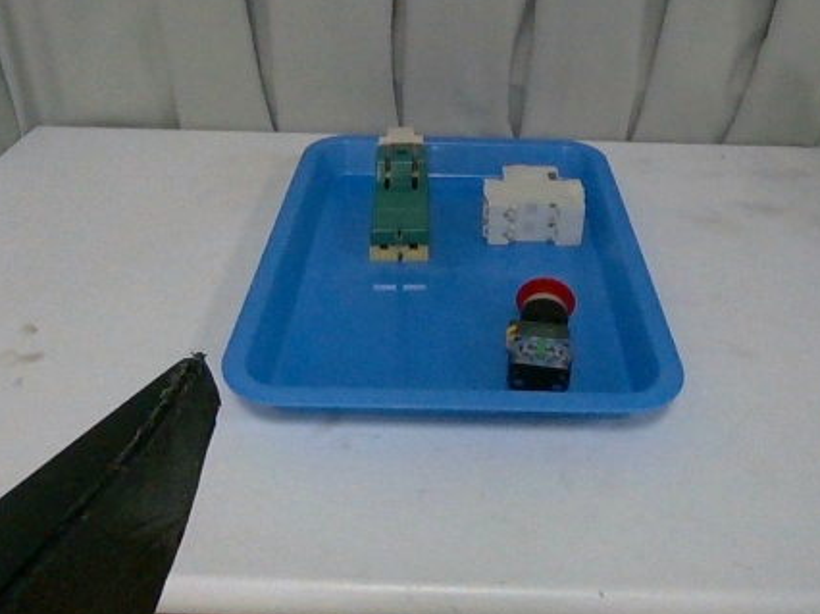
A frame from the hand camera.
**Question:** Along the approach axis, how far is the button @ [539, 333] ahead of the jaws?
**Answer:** 11.1 inches.

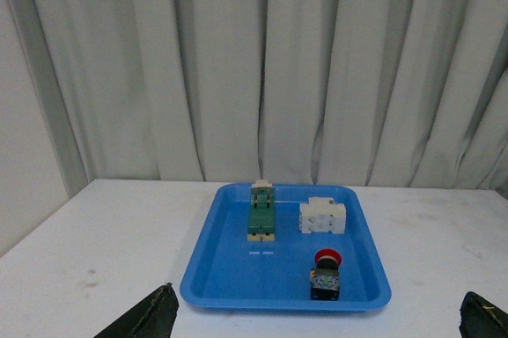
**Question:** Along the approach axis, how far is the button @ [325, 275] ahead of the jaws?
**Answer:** 10.8 inches.

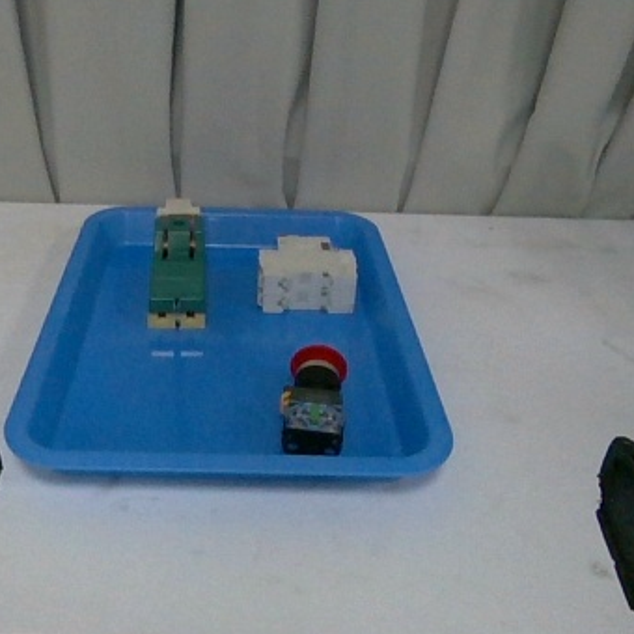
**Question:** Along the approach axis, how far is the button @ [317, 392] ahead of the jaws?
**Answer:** 11.1 inches.

